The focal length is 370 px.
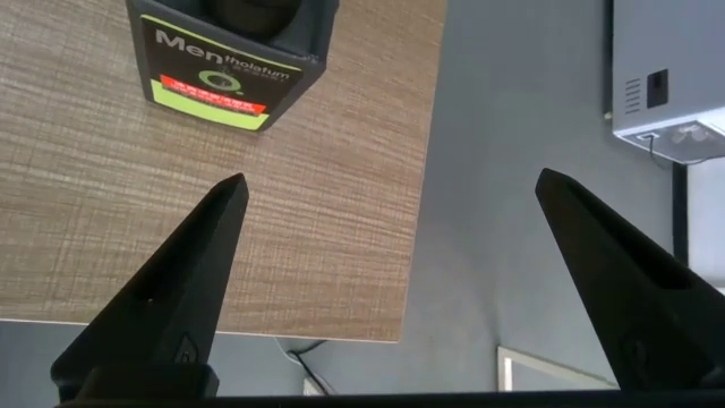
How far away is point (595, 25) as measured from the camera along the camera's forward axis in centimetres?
166.3

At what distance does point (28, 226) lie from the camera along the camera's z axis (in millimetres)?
166

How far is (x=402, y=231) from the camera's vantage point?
25.8 centimetres

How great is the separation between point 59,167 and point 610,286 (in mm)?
221

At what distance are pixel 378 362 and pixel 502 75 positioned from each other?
3.602 ft

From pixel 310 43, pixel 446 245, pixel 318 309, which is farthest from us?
pixel 446 245

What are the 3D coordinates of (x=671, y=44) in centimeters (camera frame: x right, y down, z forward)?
(130.9, -66.0, 154.3)

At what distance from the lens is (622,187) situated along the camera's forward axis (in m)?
1.77

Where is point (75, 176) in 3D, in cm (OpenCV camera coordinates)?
(-13.6, -1.2, 17.6)

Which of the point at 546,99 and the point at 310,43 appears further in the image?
the point at 546,99

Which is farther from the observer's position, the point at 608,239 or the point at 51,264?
the point at 51,264

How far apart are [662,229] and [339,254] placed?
236.1 centimetres

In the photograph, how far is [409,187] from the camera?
26.3 centimetres

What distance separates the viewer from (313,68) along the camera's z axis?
0.428 ft

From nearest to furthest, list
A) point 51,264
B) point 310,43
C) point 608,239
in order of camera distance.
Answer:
1. point 608,239
2. point 310,43
3. point 51,264

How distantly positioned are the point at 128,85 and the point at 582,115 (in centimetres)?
182.7

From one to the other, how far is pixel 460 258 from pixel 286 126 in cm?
113.0

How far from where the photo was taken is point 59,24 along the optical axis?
0.18 meters

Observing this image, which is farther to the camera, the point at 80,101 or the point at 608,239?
the point at 80,101

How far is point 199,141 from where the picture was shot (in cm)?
20.2

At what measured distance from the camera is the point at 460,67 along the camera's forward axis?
4.209 ft

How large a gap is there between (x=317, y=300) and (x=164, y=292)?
0.15 m

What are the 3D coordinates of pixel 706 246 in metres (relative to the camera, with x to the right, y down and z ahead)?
(1.826, 0.236, 1.932)
